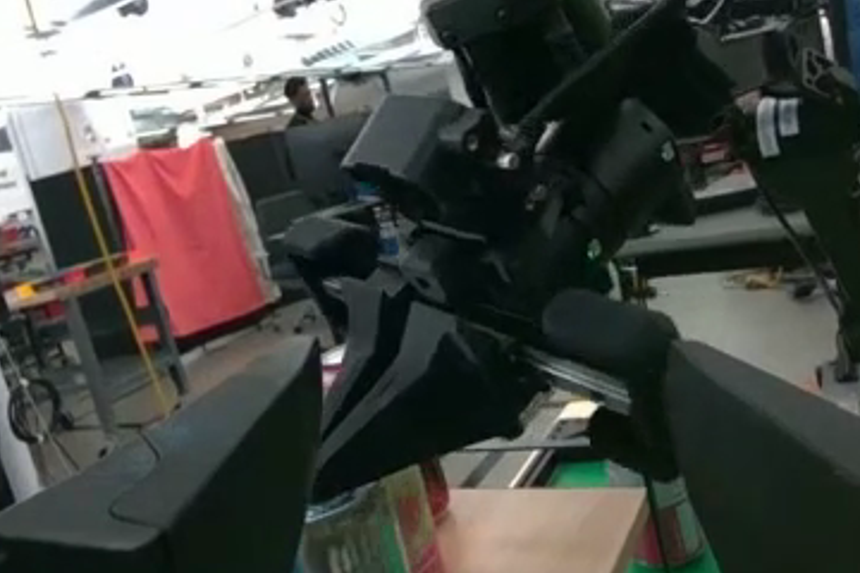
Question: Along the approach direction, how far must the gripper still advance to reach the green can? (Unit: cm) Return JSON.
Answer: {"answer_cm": 13.5}

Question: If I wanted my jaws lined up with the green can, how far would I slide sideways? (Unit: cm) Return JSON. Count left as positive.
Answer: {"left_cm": 3.4}

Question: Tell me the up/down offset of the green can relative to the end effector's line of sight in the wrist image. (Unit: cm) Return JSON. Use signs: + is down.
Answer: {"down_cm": 14.0}

